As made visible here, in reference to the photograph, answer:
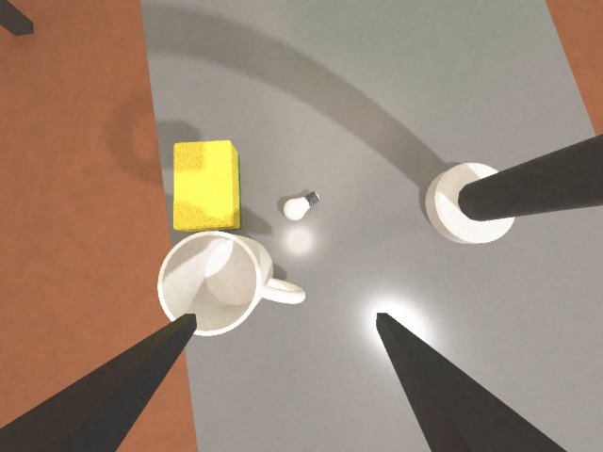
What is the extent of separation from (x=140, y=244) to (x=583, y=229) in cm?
122.8

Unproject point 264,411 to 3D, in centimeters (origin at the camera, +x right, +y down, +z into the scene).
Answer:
(-3.9, 19.3, 21.4)

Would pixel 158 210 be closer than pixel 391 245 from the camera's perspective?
No

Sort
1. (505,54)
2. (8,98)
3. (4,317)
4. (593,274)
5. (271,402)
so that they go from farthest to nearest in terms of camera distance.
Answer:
(8,98) > (4,317) > (505,54) > (593,274) > (271,402)

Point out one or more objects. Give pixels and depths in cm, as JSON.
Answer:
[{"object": "bulb", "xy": [300, 205], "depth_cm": 21.7}, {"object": "sponge", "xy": [206, 186], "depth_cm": 20.6}, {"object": "mug", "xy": [220, 281], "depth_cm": 22.5}]

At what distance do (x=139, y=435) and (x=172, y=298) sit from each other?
114.7 centimetres

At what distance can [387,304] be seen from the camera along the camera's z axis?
0.750ft

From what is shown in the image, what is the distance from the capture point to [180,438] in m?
0.818

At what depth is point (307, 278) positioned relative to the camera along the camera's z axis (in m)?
0.230

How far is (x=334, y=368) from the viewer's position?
0.220 m

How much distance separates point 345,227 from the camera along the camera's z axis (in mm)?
238

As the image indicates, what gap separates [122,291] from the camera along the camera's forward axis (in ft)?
2.881

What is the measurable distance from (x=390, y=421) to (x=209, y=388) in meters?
0.192

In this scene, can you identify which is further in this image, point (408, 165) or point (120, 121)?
point (120, 121)

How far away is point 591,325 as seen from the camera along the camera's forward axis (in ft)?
0.753

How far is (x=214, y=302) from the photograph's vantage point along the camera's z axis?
21.0 cm

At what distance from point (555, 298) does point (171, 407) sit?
119.6 centimetres

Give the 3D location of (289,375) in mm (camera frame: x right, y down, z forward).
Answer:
(-12, 158, 219)
